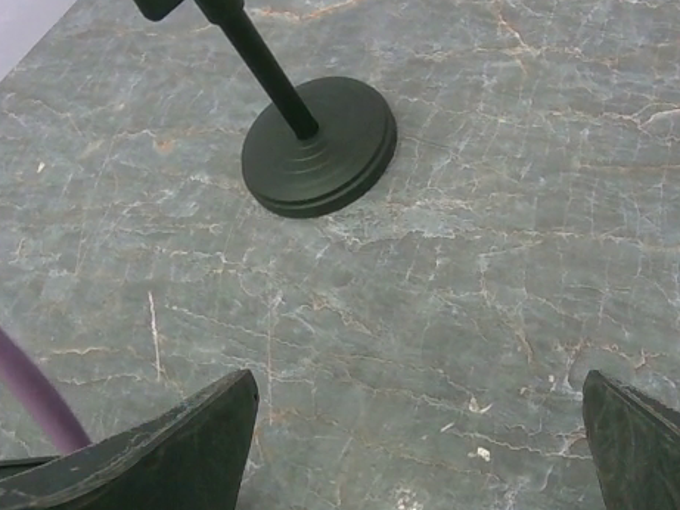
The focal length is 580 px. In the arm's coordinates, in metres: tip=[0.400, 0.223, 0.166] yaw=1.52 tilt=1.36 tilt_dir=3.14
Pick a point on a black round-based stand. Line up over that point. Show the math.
Black round-based stand: pixel (306, 179)
Spot straight below the gripper: (499, 491)
Error right in the image ~ -0.109 m
Error up in the image ~ 0.199 m
Image right, in the arm's axes = (cos(yaw), sin(yaw)) = (cos(1.52), sin(1.52)) = (0.051, 0.999)
Image up, in the arm's axes = (-sin(yaw), cos(yaw)) = (-0.999, 0.051)
Move = error right * image right + error up * image up = -0.109 * (0.051, 0.999) + 0.199 * (-0.999, 0.051) = (-0.204, -0.099) m
New position = tip + move = (0.400, 0.223) + (-0.204, -0.099) = (0.196, 0.124) m
Length of the move = sqrt((-0.204)**2 + (-0.099)**2) = 0.227 m
Already lined up (within 0.02 m)? 0.227 >= 0.02, so no
